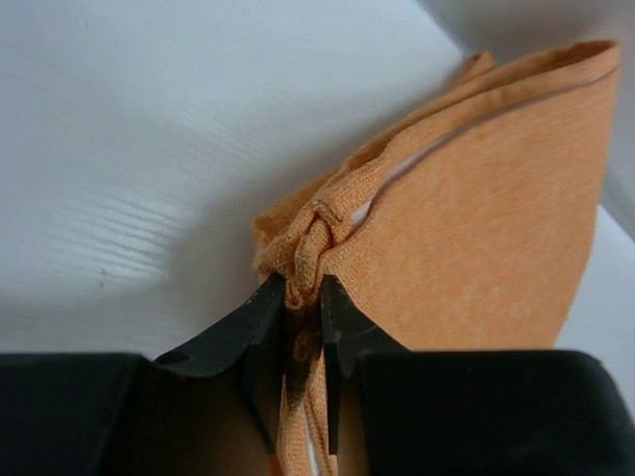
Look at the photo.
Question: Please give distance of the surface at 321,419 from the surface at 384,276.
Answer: About 8.2 cm.

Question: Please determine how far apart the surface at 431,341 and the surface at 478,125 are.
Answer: That's roughly 14.1 cm.

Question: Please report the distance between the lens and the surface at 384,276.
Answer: 21.7 cm.

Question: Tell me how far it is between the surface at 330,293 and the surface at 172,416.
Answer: Estimated: 8.0 cm.

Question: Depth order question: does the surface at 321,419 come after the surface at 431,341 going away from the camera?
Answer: No.

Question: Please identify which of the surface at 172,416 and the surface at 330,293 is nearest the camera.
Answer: That would be the surface at 172,416.

